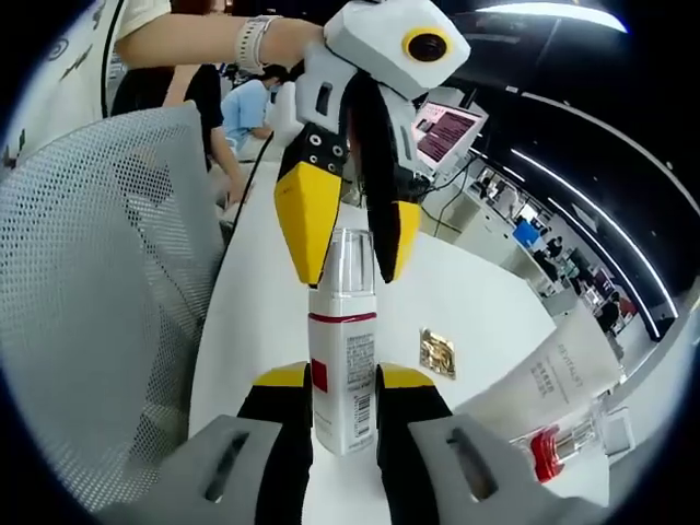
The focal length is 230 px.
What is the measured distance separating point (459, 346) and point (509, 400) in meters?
0.221

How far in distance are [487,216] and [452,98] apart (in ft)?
7.923

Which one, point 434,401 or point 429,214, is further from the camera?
point 429,214

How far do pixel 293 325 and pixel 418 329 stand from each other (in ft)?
0.558

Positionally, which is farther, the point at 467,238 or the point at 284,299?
the point at 467,238

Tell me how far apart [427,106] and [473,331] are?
762mm

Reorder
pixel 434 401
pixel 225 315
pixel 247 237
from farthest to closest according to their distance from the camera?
pixel 247 237 > pixel 225 315 > pixel 434 401

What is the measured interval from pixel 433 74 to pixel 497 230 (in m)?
2.772

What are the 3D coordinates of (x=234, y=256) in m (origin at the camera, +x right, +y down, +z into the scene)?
(-0.133, -0.008, 0.252)

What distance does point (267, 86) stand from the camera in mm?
1062

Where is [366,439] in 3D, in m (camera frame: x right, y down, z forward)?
(0.012, 0.102, 0.106)

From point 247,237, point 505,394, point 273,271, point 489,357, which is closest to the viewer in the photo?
point 505,394

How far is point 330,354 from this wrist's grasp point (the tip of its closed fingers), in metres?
0.037

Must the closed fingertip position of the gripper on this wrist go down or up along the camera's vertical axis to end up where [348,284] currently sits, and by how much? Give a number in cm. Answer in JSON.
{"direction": "up", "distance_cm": 4.6}

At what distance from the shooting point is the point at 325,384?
0.101 meters

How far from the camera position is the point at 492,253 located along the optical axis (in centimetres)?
226.5

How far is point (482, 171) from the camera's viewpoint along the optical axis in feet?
14.186

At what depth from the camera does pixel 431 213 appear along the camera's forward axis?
3.417 meters

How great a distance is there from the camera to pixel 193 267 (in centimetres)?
19.5

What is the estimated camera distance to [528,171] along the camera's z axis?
11.929ft

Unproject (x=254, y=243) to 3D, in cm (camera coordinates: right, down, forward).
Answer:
(-12.1, -2.6, 28.5)

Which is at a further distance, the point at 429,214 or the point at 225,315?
the point at 429,214

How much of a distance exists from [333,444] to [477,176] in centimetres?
566.0

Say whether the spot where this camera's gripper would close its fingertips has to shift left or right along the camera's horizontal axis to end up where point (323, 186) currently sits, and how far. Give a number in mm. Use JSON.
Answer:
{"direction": "left", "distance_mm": 21}

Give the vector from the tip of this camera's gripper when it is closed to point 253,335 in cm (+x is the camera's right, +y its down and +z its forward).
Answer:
(-9.7, 1.0, 6.4)

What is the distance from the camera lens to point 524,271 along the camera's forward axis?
6.960 feet

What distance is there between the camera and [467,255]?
65.0cm
